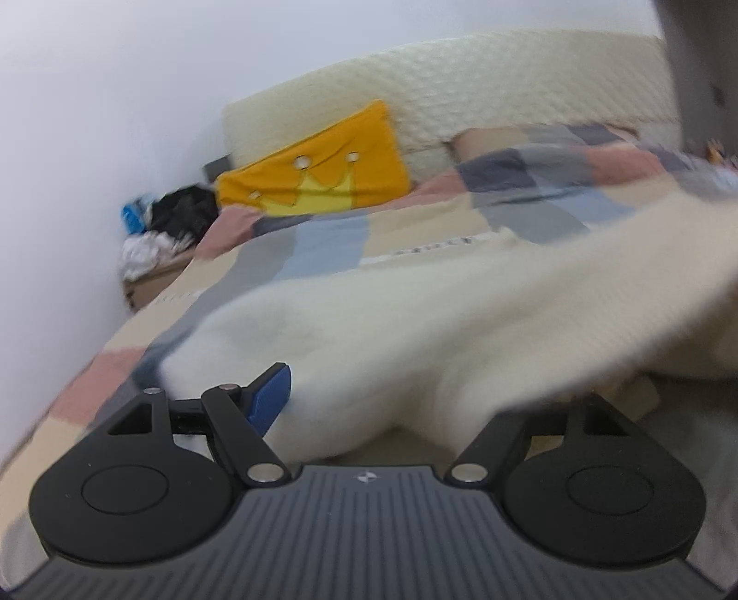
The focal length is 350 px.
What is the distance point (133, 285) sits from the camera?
1014mm

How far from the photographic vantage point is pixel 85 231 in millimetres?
925

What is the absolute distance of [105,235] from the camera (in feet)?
3.329

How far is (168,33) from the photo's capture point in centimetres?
101.3

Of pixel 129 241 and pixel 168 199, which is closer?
pixel 129 241

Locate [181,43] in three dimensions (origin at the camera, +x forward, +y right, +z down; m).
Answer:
(1.033, -0.796, -1.042)

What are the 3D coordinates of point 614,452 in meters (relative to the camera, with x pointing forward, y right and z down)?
(0.056, 0.053, 0.035)

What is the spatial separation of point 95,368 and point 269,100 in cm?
99.0

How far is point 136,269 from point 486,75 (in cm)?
132.2

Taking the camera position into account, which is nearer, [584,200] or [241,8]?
[584,200]

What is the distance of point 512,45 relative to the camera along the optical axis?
2.782ft

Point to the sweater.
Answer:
(415, 323)

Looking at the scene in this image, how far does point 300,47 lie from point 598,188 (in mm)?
1062

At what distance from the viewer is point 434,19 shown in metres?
0.907

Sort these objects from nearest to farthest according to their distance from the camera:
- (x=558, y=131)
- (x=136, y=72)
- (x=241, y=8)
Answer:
(x=558, y=131) → (x=241, y=8) → (x=136, y=72)

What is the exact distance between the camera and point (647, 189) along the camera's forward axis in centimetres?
54.7

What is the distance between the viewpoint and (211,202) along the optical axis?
44.18 inches

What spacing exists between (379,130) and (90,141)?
1.107m
